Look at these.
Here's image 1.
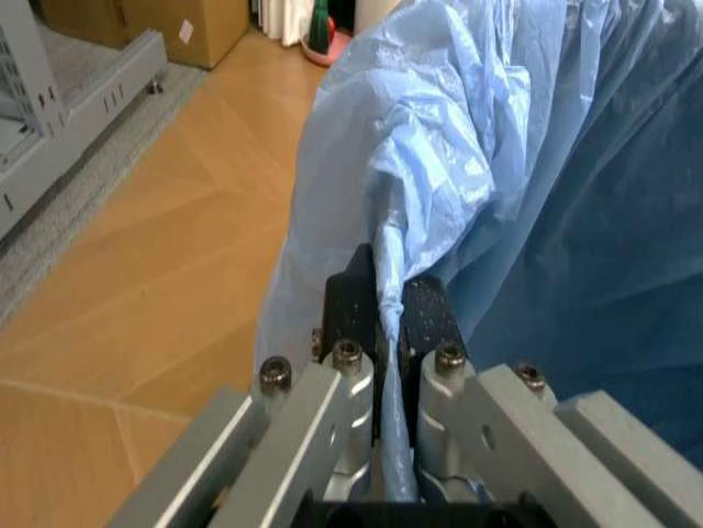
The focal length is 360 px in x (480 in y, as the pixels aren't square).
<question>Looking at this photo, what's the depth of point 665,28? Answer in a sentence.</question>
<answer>From the viewpoint of this photo, point 665,28 is 6.2 in away.</answer>
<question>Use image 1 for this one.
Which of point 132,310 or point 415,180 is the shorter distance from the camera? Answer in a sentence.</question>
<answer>Between point 132,310 and point 415,180, the lens is nearest to point 415,180.</answer>
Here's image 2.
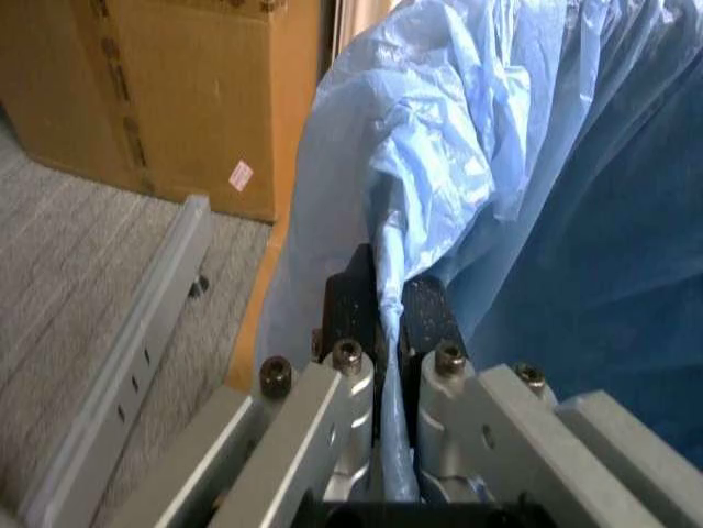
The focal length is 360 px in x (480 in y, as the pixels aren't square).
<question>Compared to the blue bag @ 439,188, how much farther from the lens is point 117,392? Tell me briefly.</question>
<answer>Depth-wise, point 117,392 exceeds the blue bag @ 439,188 by 11.1 in.</answer>
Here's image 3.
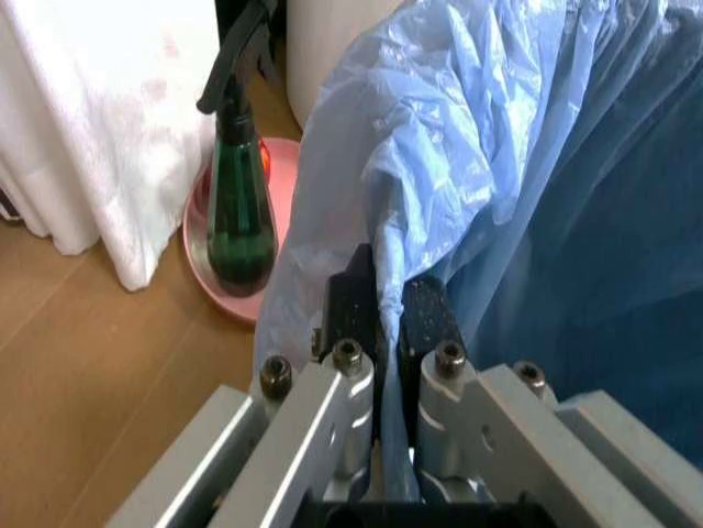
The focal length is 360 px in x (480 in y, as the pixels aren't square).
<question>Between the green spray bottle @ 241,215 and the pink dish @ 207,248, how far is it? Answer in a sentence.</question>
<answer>Taking depth into account, the pink dish @ 207,248 and the green spray bottle @ 241,215 are 3.2 in apart.</answer>
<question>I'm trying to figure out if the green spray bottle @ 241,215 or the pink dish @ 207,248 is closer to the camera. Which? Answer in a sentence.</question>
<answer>From the camera's viewpoint, the closer of the green spray bottle @ 241,215 and the pink dish @ 207,248 is the green spray bottle.</answer>
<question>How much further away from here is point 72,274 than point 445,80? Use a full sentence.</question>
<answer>The distance from the camera to point 72,274 minus the distance to point 445,80 comes out to 10.8 in.</answer>
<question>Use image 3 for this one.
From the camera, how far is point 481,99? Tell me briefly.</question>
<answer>Looking through the camera, point 481,99 is about 5.0 in away.</answer>
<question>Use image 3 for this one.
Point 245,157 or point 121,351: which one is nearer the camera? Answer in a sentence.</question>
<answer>Of point 245,157 and point 121,351, the camera is closer to point 245,157.</answer>
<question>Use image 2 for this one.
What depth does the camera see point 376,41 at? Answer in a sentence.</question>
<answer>Seen from the camera, point 376,41 lies at a depth of 5.3 in.</answer>
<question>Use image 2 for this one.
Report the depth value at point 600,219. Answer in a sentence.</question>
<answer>From where the picture was taken, point 600,219 is about 8.0 in away.</answer>
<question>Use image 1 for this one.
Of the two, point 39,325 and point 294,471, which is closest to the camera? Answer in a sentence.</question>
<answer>Between point 39,325 and point 294,471, the one that comes first in depth is point 294,471.</answer>
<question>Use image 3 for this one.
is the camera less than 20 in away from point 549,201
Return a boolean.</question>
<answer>true</answer>
